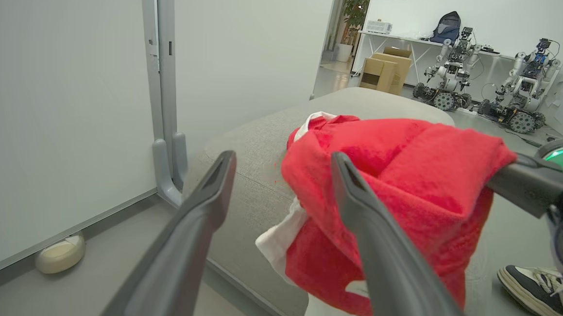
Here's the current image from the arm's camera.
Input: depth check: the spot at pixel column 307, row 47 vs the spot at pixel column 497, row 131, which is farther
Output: spot at pixel column 497, row 131
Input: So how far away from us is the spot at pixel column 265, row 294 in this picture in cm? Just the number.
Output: 43.6
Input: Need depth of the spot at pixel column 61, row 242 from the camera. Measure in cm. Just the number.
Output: 53.2
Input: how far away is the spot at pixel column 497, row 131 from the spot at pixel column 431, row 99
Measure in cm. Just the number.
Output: 84.9
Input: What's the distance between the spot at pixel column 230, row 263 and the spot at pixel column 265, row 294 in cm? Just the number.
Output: 8.7
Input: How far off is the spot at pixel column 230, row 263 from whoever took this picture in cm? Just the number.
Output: 46.2
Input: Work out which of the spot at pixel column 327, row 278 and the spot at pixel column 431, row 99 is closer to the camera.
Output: spot at pixel column 327, row 278
